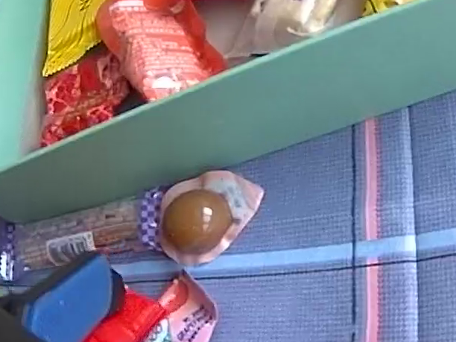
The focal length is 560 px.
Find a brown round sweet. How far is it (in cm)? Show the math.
Location: (197, 220)
Endpoints: (175, 248), (216, 192)
Size in pixels = √((216 − 175)² + (248 − 192)²) = 69 px
Physical size ≈ 3.0 cm
Depth = focal length × physical size ÷ size in pixels = 560 × 3.0 ÷ 69 = 24.3 cm
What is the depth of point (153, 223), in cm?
24.4
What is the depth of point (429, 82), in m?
0.211
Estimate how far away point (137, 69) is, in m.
0.260
